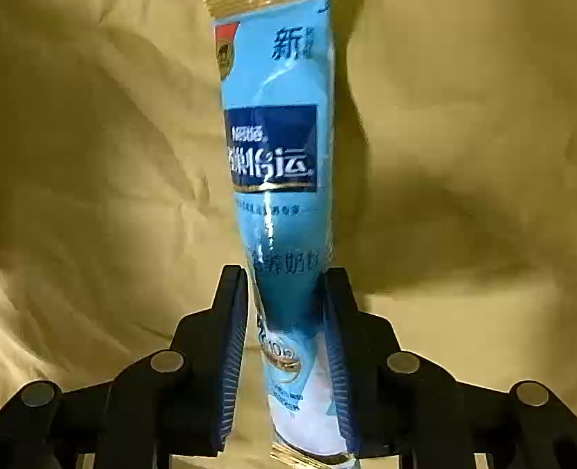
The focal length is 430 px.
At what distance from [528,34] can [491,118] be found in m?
0.03

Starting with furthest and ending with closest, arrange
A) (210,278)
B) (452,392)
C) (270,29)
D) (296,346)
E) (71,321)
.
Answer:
(71,321) → (210,278) → (296,346) → (270,29) → (452,392)

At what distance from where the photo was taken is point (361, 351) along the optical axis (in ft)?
0.29

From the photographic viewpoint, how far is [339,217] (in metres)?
0.14

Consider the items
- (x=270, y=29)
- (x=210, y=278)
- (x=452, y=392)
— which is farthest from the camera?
(x=210, y=278)

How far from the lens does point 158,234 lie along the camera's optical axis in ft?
0.52

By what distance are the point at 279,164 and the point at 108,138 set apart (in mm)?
79

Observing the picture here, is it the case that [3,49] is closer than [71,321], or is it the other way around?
[3,49]

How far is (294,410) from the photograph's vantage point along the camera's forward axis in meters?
0.14

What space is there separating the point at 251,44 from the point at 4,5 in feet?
0.43

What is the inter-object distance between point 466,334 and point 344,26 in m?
0.12

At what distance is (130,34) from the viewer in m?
0.13

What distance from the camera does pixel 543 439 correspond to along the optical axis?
0.06 m

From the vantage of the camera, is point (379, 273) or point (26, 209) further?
point (26, 209)

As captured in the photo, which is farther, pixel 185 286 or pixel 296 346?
pixel 185 286

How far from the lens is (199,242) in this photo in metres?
0.16

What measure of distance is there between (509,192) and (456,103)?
3.4 cm

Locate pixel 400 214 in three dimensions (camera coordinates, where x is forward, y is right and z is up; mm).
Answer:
(137, 36, 6)

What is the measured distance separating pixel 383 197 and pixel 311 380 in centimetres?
6.4

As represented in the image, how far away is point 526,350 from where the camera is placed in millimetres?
146

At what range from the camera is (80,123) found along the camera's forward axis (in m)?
0.15

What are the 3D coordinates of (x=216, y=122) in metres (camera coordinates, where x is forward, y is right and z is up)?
(0.138, -0.024, 0.037)

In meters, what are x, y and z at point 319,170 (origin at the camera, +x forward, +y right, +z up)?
(0.112, 0.008, 0.017)
